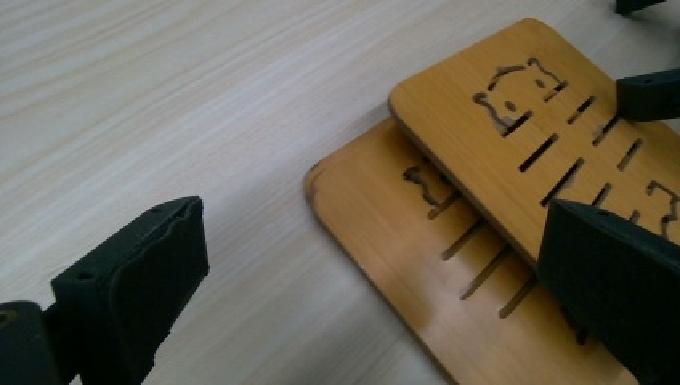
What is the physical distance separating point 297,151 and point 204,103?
4.8cm

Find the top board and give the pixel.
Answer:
(520,103)

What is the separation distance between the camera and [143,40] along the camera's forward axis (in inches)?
6.56

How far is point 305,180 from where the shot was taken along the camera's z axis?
0.15m

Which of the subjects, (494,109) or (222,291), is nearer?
(222,291)

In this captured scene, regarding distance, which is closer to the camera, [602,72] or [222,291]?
[222,291]

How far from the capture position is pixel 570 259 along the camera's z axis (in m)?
0.08

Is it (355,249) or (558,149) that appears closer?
(355,249)

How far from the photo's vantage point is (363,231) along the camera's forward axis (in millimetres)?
138

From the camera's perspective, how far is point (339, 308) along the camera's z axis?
0.437 feet

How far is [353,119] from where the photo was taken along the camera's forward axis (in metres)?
0.17

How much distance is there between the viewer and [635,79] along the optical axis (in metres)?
0.16

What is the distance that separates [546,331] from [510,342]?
0.053 feet

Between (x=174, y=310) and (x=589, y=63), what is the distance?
23.0cm

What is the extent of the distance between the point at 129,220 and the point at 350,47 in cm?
13.3

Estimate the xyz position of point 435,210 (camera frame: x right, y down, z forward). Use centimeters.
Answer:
(4.0, 0.8, 14.5)

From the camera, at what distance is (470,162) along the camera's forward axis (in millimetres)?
138

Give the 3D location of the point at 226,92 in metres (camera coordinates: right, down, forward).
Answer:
(-0.053, -0.047, 0.162)
